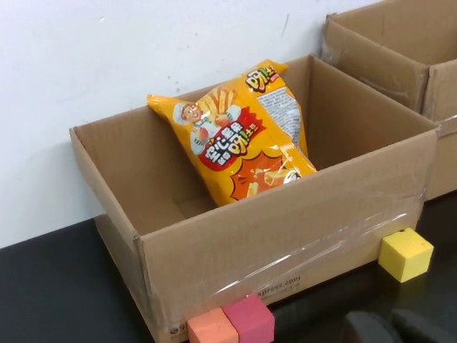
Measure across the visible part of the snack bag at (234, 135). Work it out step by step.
Actual size ≈ 13.5 cm
Endpoints: (185, 150), (302, 115)
Size in pixels = √((302 - 185)² + (150 - 115)²) = 122 px
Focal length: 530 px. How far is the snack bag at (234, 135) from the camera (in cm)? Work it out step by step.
Depth = focal length · actual size / size in pixels = 530 · 13.5 / 122 = 58.6 cm
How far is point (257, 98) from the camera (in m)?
0.57
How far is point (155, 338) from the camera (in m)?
0.51
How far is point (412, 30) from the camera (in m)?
0.69
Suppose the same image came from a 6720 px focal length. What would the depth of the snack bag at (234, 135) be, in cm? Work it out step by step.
Depth = focal length · actual size / size in pixels = 6720 · 13.5 / 122 = 743.6 cm
